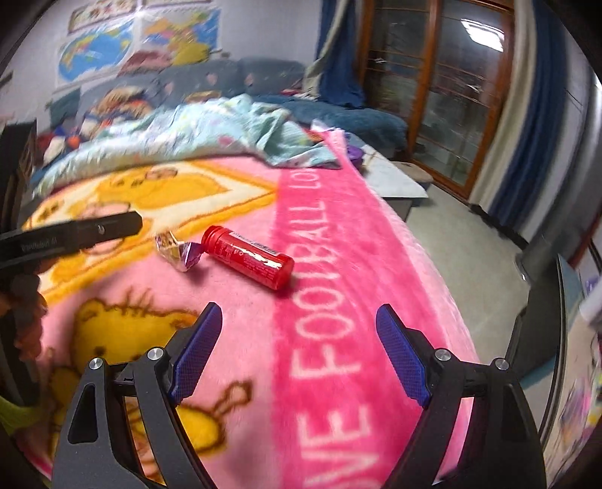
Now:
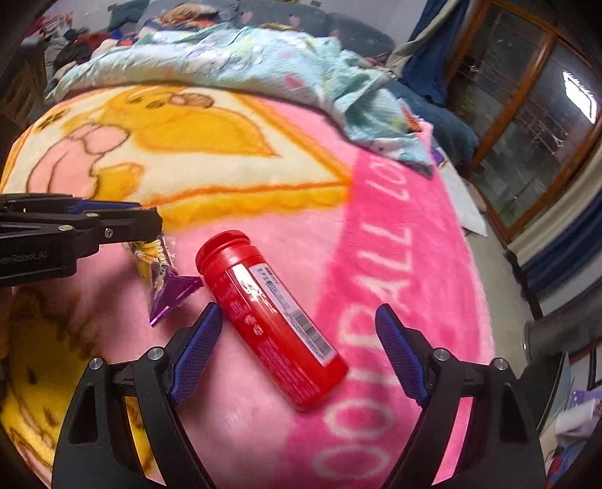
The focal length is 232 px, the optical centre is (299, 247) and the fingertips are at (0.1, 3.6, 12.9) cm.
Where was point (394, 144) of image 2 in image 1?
[304, 157]
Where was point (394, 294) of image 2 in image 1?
[318, 234]
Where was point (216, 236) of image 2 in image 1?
[208, 228]
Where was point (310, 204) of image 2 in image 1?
[255, 207]
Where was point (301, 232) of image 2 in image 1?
[252, 221]
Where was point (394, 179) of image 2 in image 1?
[309, 178]
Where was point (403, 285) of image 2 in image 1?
[323, 229]
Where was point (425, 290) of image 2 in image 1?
[340, 228]
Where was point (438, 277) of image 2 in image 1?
[350, 220]
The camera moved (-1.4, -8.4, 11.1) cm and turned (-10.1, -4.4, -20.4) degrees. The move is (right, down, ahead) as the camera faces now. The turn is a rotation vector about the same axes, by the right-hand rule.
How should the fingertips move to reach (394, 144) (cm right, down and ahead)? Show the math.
Same point in image 1: (304, 157)
Lens distortion: too large to triangulate
Depth by eye ~ 26.7 cm
Right of the camera ~ 12.6 cm
Down from the camera ~ -13.6 cm
From the fingertips = (right, down, depth) - fingertips = (12.6, -13.6, 26.7) - (0.1, 3.6, 12.9) = (12.5, -17.2, 13.8) cm
Between the fingers? no
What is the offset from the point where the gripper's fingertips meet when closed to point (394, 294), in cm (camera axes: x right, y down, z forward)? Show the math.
Same point in image 1: (318, 234)
Lens distortion: small
With the camera's turn undone = (318, 234) rotated by (10.1, 4.4, 20.4) degrees = (347, 204)
Shift in y = 204 - 294 = -90 px
Pixels from centre = 204 - 247 = -43 px
Depth = (focal length * move down - pixels from centre * move ahead) / shift = (232 * (-8.4) - (-43) * 11.1) / (-90) = (-1948.8 - (-477.3)) / (-90) = -1471.5 / (-90) = 16.4 cm
Right of the camera ~ 7.3 cm
Down from the camera ~ 3.6 cm
From the fingertips = (right, down, depth) - fingertips = (7.3, 3.6, 16.4) - (0.1, 3.6, 12.9) = (7.2, 0.0, 3.5) cm
Between the fingers? no
